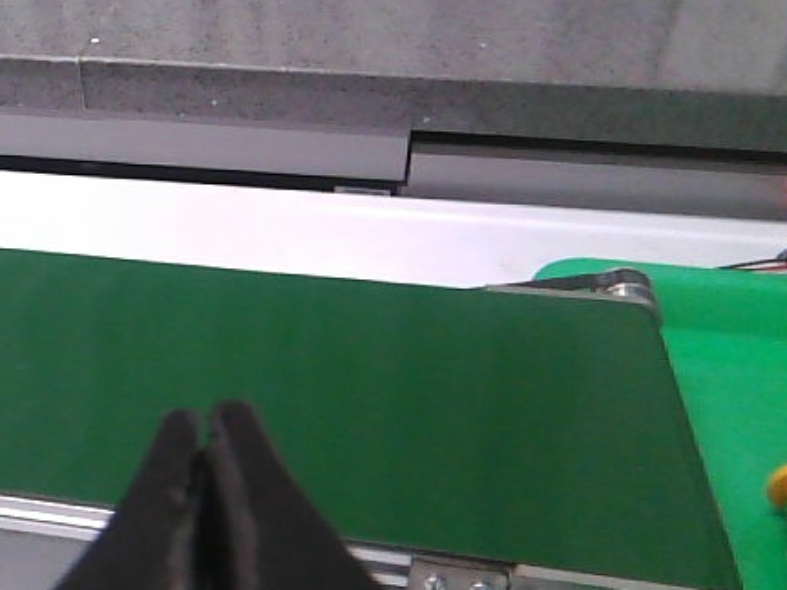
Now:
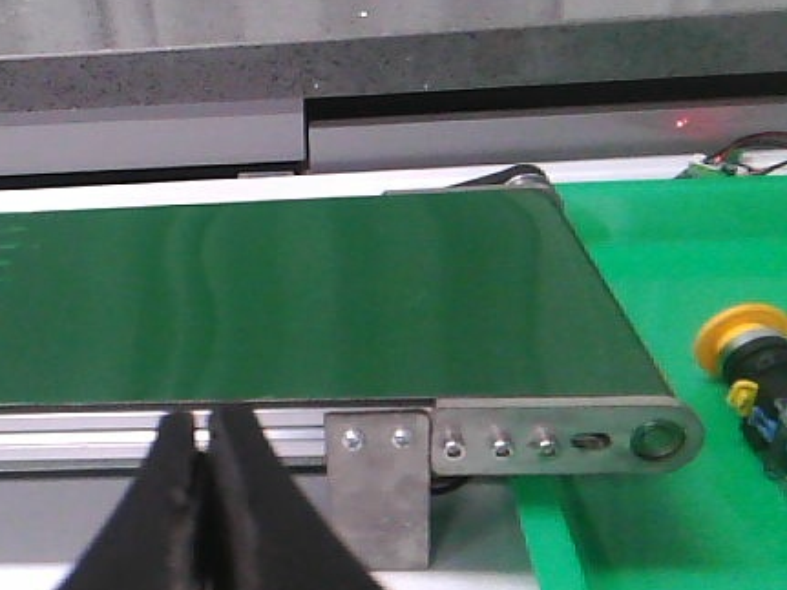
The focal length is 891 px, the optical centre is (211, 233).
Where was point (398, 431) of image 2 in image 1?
[478, 584]
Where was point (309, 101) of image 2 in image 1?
[416, 132]
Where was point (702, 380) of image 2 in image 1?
[766, 510]
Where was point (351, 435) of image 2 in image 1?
[434, 579]
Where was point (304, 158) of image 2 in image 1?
[402, 179]
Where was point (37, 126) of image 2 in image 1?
[145, 124]
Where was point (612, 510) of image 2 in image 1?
out of view
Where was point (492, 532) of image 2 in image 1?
out of view
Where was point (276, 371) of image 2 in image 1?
[369, 503]
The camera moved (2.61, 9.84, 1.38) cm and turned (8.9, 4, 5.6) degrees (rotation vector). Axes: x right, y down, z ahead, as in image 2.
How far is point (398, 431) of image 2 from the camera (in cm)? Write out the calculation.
Match in image 1: (478, 584)
Lens distortion: small
With the camera's turn undone = (478, 584) rotated by (-8.9, -4, -5.6) degrees = (470, 719)
Disparity in y = 719 − 431 = 288 px
Pixels from centre = 719 − 233 = 486 px
Depth = (focal length × move down − pixels from centre × move ahead) / disparity = (891 × 9.84 − 486 × 1.38) / 288 = (8767.44 − 670.68) / 288 = 8096.76 / 288 = 28.1 cm
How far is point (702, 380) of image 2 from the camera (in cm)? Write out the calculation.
Match in image 1: (766, 510)
Lens distortion: small
With the camera's turn undone = (766, 510) rotated by (-8.9, -4, -5.6) degrees = (742, 600)
Disparity in y = 600 − 380 = 220 px
Pixels from centre = 600 − 233 = 367 px
Depth = (focal length × move down − pixels from centre × move ahead) / disparity = (891 × 9.84 − 367 × 1.38) / 220 = (8767.44 − 506.46) / 220 = 8260.98 / 220 = 37.5 cm
